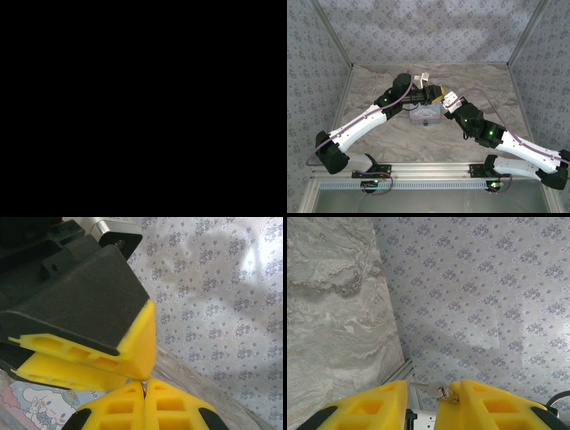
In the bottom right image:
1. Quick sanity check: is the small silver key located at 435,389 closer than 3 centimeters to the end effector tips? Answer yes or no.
Yes
